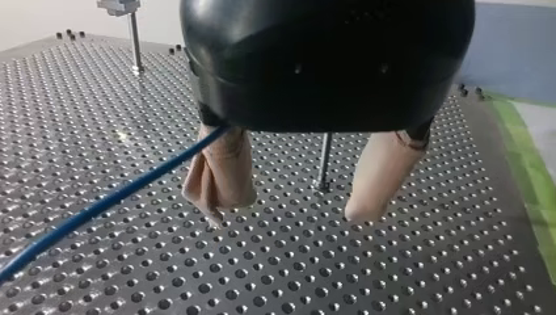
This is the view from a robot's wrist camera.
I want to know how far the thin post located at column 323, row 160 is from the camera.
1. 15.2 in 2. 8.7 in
1
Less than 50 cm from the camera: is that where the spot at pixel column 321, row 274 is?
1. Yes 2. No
1
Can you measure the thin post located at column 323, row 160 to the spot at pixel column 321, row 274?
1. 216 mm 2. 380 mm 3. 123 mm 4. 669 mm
3
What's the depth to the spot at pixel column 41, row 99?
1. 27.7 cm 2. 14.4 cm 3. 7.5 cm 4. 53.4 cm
4
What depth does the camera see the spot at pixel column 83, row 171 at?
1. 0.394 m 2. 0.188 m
1
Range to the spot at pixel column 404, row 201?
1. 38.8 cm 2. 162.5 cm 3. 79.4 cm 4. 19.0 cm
1
